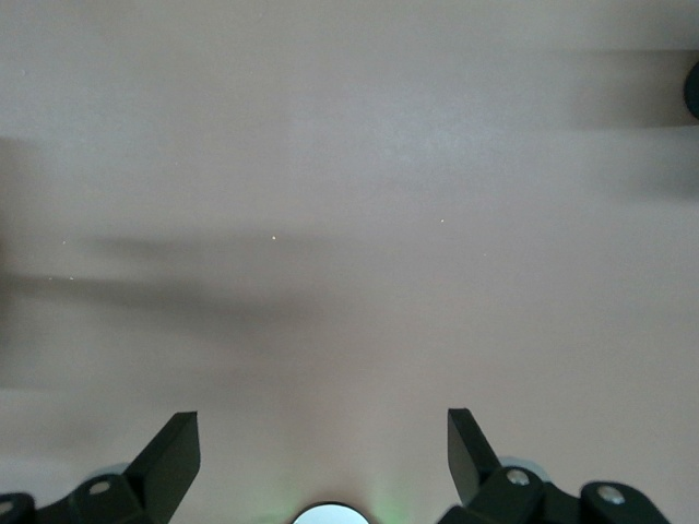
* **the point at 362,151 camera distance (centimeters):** 59.6
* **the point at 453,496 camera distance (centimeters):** 71.4
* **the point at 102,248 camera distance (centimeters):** 63.1
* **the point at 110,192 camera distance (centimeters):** 61.4
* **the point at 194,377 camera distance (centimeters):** 67.4
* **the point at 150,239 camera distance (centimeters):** 62.8
